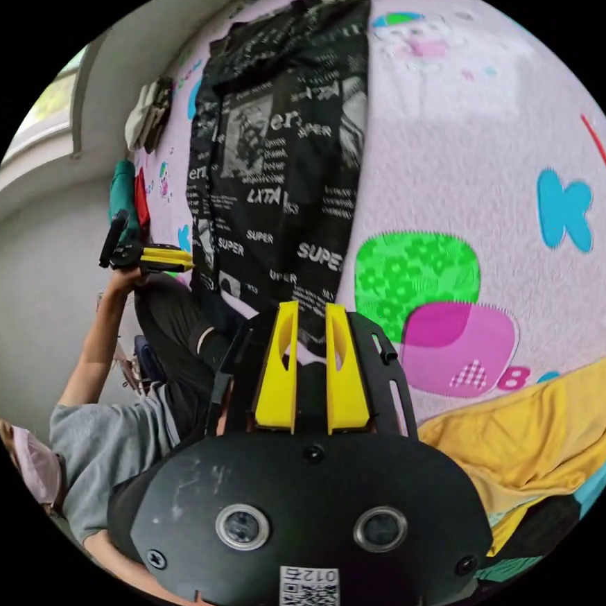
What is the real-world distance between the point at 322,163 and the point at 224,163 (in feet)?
0.737

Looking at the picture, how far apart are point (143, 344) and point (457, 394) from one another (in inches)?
56.56

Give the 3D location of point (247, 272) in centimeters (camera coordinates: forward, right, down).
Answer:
(35.1, -10.2, -5.7)

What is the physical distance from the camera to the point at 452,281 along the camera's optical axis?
16.8 cm

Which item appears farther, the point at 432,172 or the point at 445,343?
the point at 445,343

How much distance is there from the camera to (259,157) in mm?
250

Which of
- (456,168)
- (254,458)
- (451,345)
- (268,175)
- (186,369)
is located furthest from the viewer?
(186,369)

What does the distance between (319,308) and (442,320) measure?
6.42 inches

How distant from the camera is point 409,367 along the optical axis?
0.233m

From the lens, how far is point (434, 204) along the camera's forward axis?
153 millimetres

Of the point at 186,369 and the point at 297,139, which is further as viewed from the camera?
the point at 186,369

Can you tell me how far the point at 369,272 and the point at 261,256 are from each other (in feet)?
0.581

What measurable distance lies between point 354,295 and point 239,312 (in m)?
0.278

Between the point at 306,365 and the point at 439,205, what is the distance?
30.8cm

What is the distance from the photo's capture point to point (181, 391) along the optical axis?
43.9 centimetres

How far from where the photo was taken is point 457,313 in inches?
6.83

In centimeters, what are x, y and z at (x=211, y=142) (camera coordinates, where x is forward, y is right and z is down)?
(29.4, -19.2, -32.8)

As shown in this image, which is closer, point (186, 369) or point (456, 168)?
point (456, 168)

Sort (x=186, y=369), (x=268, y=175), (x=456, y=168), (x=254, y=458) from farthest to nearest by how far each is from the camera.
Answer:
(x=186, y=369)
(x=268, y=175)
(x=456, y=168)
(x=254, y=458)

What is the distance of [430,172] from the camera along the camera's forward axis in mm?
143

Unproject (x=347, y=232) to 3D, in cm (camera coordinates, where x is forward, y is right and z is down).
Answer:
(21.8, 5.3, -8.3)

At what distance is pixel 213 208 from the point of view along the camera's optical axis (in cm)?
35.4

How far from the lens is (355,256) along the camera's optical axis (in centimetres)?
22.7
